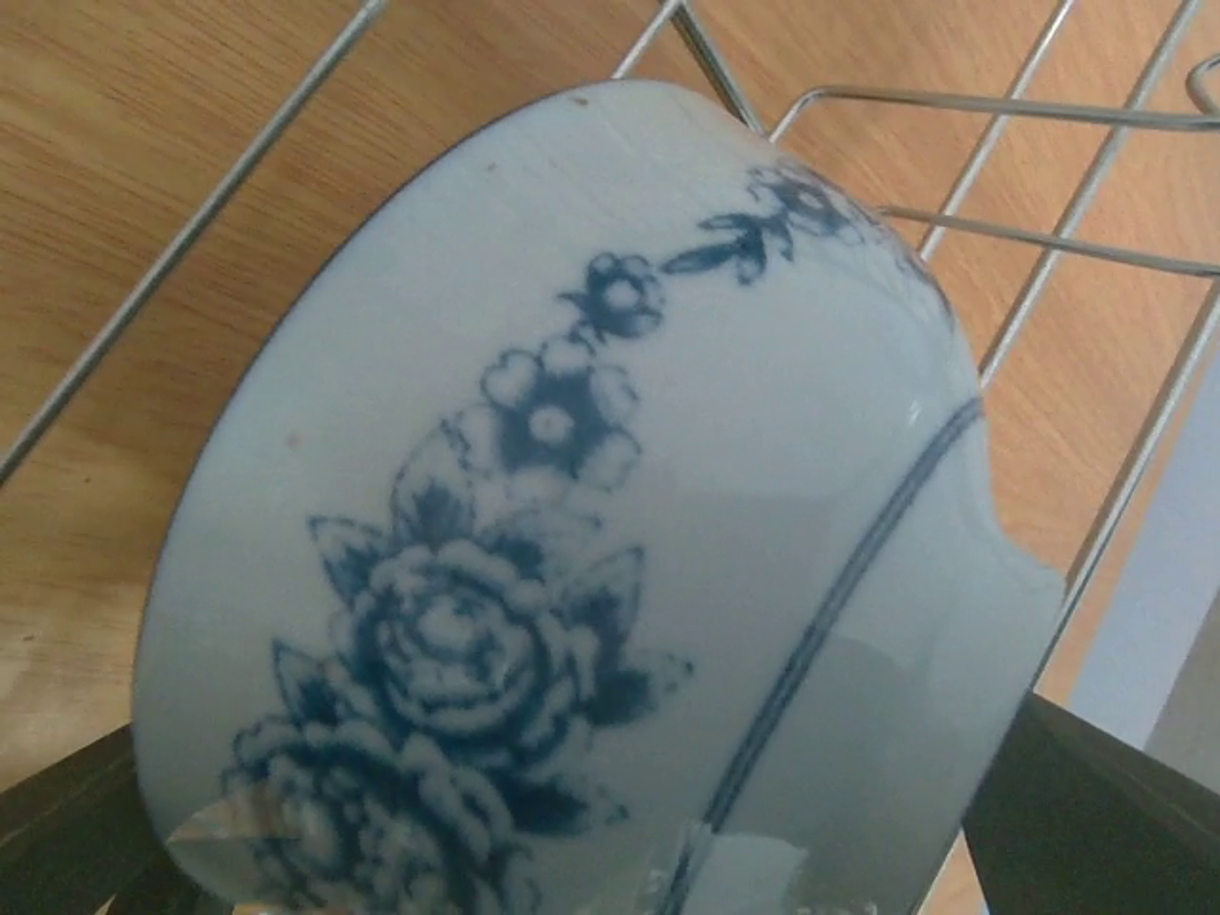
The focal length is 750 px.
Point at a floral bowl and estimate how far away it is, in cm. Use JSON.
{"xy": [591, 582], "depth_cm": 5.6}
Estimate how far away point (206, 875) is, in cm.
6.6
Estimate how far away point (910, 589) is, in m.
0.062
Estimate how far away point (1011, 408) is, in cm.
28.9
